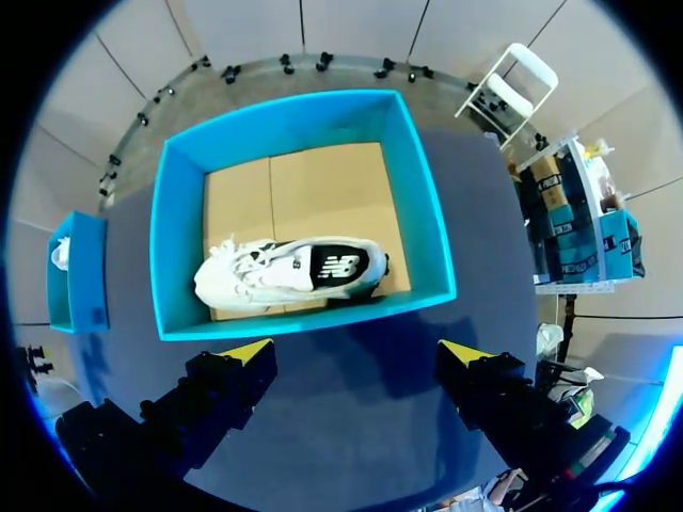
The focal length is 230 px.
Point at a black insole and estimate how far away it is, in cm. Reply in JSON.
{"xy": [337, 266], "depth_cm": 31.6}
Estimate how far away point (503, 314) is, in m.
0.385
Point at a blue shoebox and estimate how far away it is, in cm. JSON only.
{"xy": [297, 123], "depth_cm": 29.5}
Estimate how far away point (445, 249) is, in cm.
23.8
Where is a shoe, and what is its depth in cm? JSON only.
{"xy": [254, 276], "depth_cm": 26.0}
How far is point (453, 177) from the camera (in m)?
0.404
